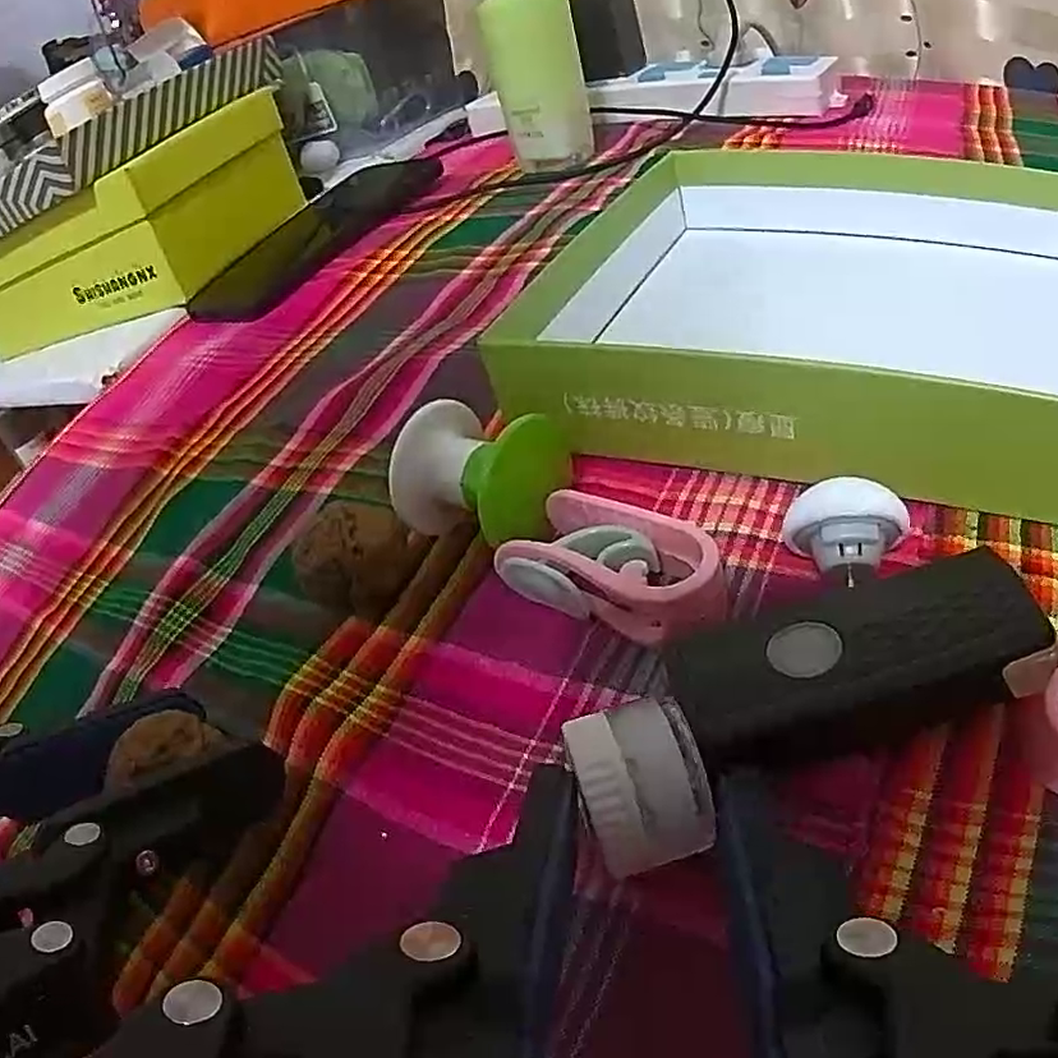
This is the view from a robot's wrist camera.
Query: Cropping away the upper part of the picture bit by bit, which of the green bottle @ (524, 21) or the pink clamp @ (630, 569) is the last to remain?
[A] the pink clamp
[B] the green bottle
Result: [A] the pink clamp
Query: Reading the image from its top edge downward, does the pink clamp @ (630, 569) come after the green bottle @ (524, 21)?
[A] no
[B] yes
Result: [B] yes
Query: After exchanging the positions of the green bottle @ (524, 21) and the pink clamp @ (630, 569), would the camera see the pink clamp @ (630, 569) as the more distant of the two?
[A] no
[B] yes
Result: [B] yes
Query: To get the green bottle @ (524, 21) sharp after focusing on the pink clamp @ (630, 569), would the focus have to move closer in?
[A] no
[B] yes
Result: [A] no
